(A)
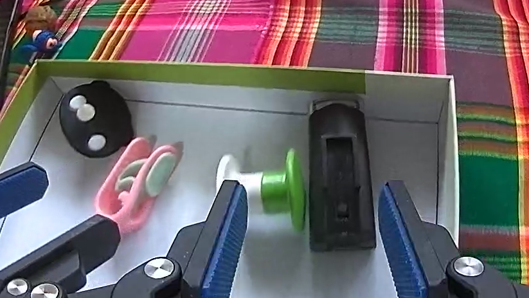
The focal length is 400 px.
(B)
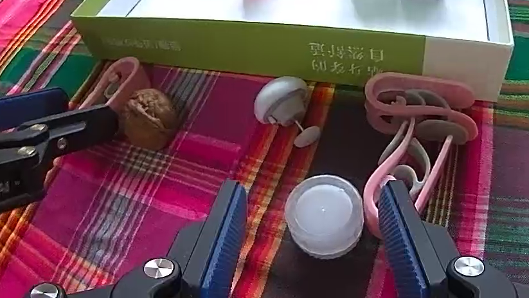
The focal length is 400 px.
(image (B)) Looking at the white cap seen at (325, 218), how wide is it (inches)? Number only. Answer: 1.1
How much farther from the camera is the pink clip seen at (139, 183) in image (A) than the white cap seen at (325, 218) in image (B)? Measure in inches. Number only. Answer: 1.4
